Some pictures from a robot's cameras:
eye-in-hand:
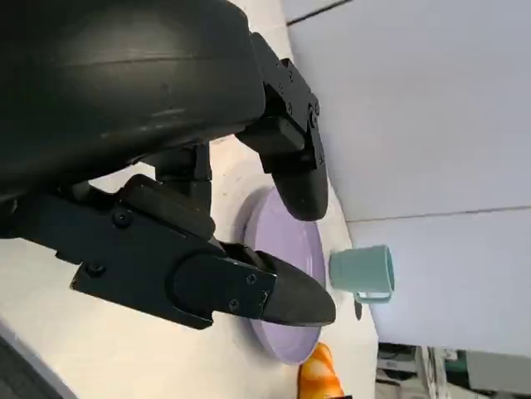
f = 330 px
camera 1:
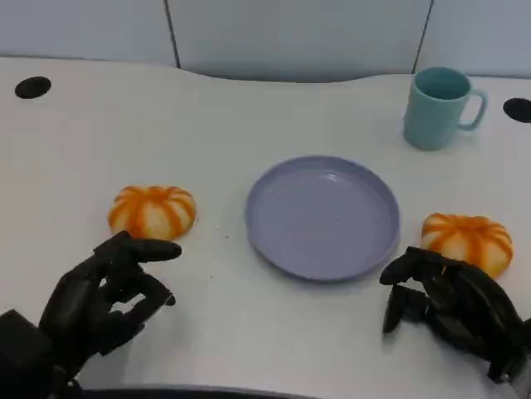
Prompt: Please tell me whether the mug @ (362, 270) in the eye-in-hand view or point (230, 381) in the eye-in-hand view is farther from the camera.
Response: mug @ (362, 270) in the eye-in-hand view

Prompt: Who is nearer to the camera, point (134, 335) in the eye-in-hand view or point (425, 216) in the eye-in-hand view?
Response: point (134, 335) in the eye-in-hand view

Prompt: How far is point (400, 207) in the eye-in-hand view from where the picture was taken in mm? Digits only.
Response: 679

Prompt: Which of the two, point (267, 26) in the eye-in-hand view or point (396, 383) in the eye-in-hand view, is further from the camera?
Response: point (396, 383) in the eye-in-hand view

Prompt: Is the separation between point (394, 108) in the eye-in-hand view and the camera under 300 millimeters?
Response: no

